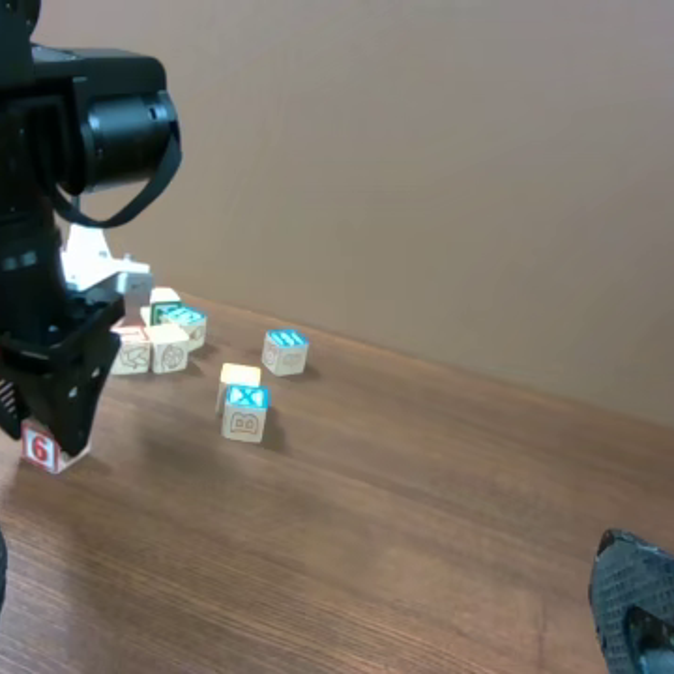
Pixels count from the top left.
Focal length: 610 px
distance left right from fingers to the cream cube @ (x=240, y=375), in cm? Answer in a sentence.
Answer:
Relative to the jaws, the side-to-side position of the cream cube @ (x=240, y=375) is 4.8 cm to the left.
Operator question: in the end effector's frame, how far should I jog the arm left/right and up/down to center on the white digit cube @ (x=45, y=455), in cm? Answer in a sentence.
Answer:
Aligning the claw with the white digit cube @ (x=45, y=455) in the tool frame takes 16.0 cm to the left and 15.4 cm down.
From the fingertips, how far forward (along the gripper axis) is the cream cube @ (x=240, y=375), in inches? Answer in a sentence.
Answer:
Moving straight along its axis, the tool tip reaches the level of the cream cube @ (x=240, y=375) after 13.5 in.
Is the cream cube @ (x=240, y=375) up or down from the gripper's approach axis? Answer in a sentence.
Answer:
For pointing at the cream cube @ (x=240, y=375), the required vertical shift in the gripper's own frame is down.
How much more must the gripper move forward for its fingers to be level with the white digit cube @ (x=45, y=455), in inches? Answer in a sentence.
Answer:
Measured along the approach axis, the fingertips are short of the white digit cube @ (x=45, y=455) by 9.4 in.
